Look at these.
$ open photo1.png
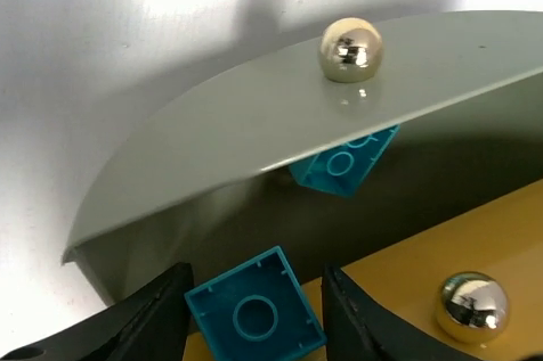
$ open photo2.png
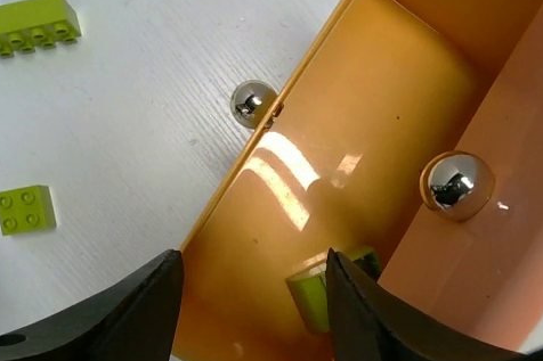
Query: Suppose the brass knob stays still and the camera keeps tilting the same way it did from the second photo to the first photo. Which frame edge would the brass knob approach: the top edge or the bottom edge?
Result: the top edge
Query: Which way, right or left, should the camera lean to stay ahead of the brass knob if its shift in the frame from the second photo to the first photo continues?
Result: left
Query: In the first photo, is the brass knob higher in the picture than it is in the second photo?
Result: yes
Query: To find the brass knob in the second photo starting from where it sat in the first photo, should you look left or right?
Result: right
